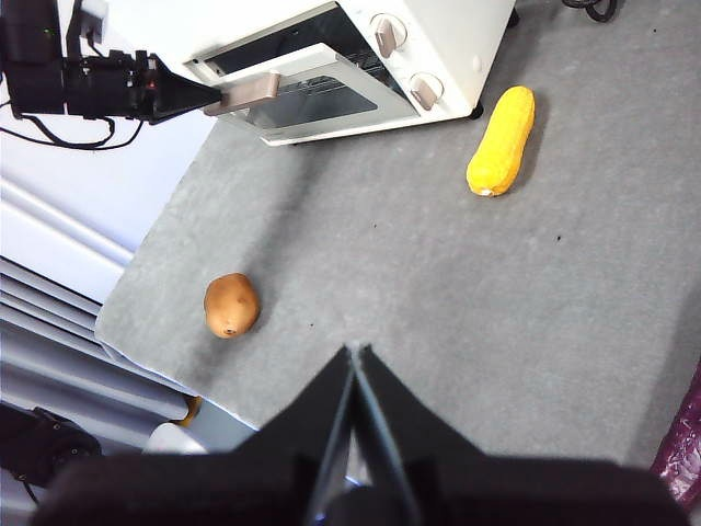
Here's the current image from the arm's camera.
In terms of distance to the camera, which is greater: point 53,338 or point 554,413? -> point 53,338
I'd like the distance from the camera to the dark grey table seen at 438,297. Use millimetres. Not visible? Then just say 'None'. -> 471
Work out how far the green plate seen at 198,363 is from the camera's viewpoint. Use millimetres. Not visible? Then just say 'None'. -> None
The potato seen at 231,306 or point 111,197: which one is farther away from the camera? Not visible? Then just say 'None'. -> point 111,197
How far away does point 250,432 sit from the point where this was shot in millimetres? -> 533
